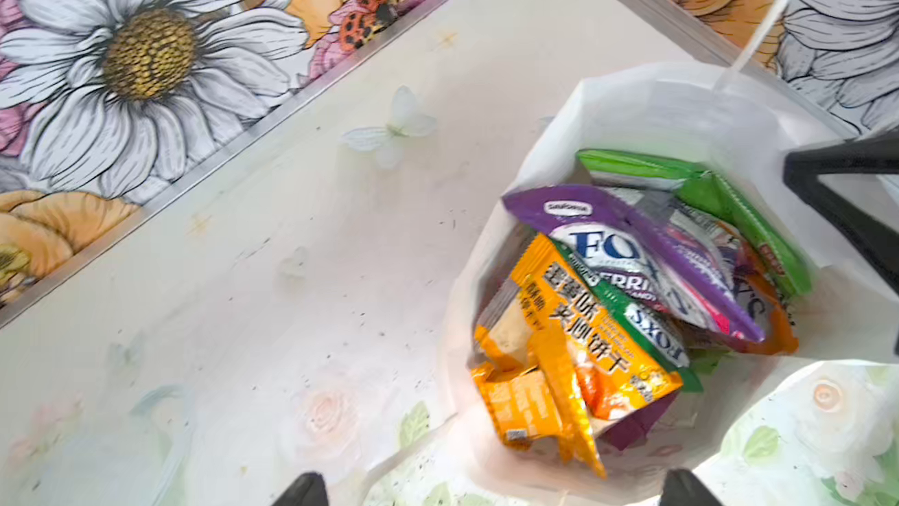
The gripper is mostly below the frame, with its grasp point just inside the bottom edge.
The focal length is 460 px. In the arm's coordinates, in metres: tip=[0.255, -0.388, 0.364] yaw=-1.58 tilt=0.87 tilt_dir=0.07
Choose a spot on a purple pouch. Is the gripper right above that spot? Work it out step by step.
Purple pouch: at (666, 265)
Spot straight below the gripper: (529, 467)
Gap right in the image ≈ 0.070 m
Gap up in the image ≈ 0.084 m
Image right, in the arm's axes = (cos(yaw), sin(yaw)) = (cos(-1.58), sin(-1.58)) = (-0.009, -1.000)
Image up, in the arm's axes = (-sin(yaw), cos(yaw)) = (1.000, -0.009)
Move = gap right * image right + gap up * image up = 0.070 * (-0.009, -1.000) + 0.084 * (1.000, -0.009) = (0.083, -0.071) m
New position = tip + move = (0.255, -0.388) + (0.083, -0.071) = (0.338, -0.459) m
Distance to move = sqrt(0.083^2 + (-0.071)^2) = 0.109 m
Lined up (within 0.02 m)? 0.109 >= 0.02, so no
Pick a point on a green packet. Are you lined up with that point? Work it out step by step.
Green packet: at (616, 168)
Spot straight below the gripper: (529, 467)
Gap right in the image ≈ 0.062 m
Gap up in the image ≈ 0.169 m
Image right, in the arm's axes = (cos(yaw), sin(yaw)) = (cos(-1.58), sin(-1.58)) = (-0.009, -1.000)
Image up, in the arm's axes = (-sin(yaw), cos(yaw)) = (1.000, -0.009)
Move = gap right * image right + gap up * image up = 0.062 * (-0.009, -1.000) + 0.169 * (1.000, -0.009) = (0.168, -0.064) m
New position = tip + move = (0.255, -0.388) + (0.168, -0.064) = (0.423, -0.452) m
Distance to move = sqrt(0.168^2 + (-0.064)^2) = 0.180 m
Lined up (within 0.02 m)? 0.180 >= 0.02, so no
